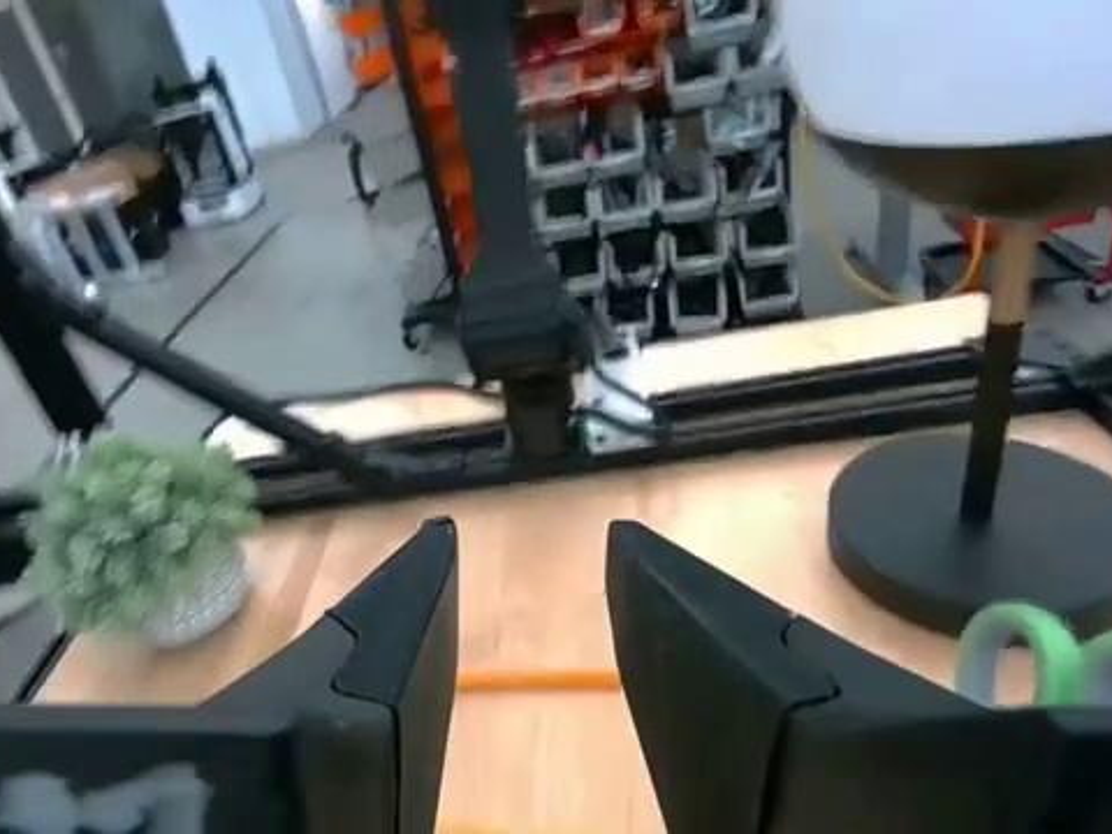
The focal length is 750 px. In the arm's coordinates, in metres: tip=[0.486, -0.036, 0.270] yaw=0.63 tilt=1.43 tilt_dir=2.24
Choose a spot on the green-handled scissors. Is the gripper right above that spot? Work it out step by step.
Green-handled scissors: pixel (1085, 670)
Going straight down, the gripper lands: below the image
Offset right in the image ≈ 0.125 m
Offset up in the image ≈ 0.046 m
Image right, in the arm's axes = (cos(yaw), sin(yaw)) = (cos(0.63), sin(0.63)) = (0.808, 0.589)
Image up, in the arm's axes = (-sin(yaw), cos(yaw)) = (-0.589, 0.808)
Move = offset right × image right + offset up × image up = 0.125 × (0.808, 0.589) + 0.046 × (-0.589, 0.808) = (0.074, 0.111) m
New position = tip + move = (0.486, -0.036) + (0.074, 0.111) = (0.560, 0.075) m
Distance to move = √(0.074² + 0.111²) = 0.133 m
Lined up (within 0.02 m)? 0.133 ≥ 0.02, so no
